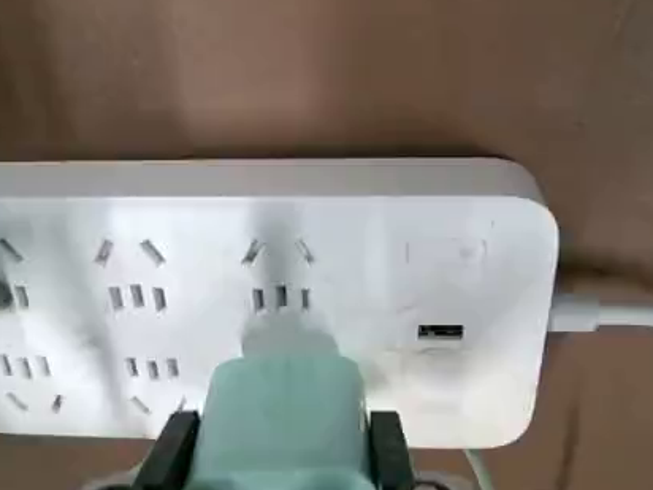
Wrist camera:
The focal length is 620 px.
power strip position in the image: (446, 243)
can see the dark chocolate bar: No.
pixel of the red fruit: No red fruit in this image.
the surface at (149, 249) distance to camera: 16 cm.
range to the USB port: 17 cm.
